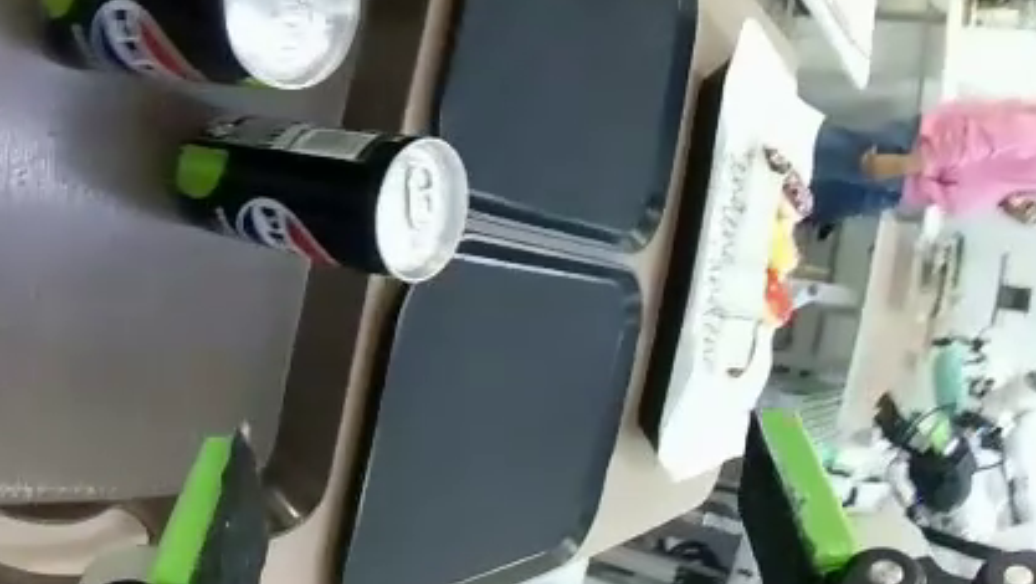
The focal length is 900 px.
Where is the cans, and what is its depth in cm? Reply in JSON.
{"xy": [321, 195], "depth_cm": 31.2}
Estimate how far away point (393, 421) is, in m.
0.525
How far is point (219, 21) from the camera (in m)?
0.239
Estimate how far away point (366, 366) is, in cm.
49.2
